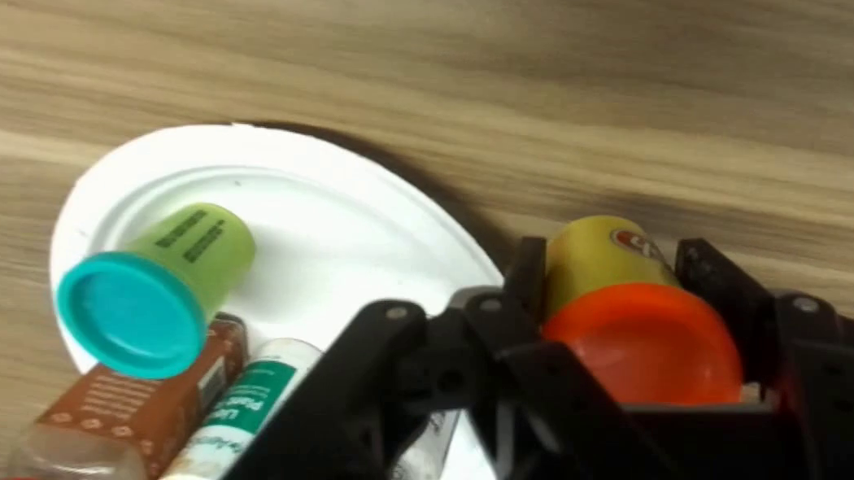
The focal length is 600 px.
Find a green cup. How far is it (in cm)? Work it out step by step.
Pixel: (141, 295)
Edge pixels: (136, 238), (198, 355)
Size in the image = sqrt((198 - 136)^2 + (355 - 238)^2) = 132 px
Physical size ≈ 4.7 cm
Distance from the camera = focal length * physical size / size in the image = 600 * 4.7 / 132 = 21.4 cm
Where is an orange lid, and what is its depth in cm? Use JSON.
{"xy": [648, 338], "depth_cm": 13.6}
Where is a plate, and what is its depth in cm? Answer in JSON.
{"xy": [359, 241], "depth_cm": 24.3}
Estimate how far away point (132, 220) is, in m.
0.243
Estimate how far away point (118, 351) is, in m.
0.219
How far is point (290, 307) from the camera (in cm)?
26.6
